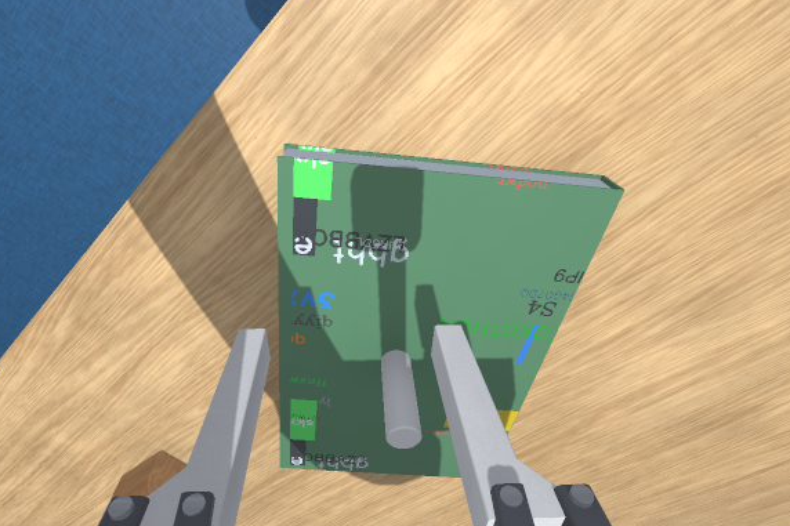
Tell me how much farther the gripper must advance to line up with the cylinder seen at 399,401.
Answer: 4.5 centimetres
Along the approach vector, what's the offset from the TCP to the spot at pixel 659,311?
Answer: 10.4 centimetres
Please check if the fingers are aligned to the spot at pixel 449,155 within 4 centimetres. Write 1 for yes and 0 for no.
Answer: 0
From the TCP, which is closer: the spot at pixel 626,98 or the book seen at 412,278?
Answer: the book seen at 412,278
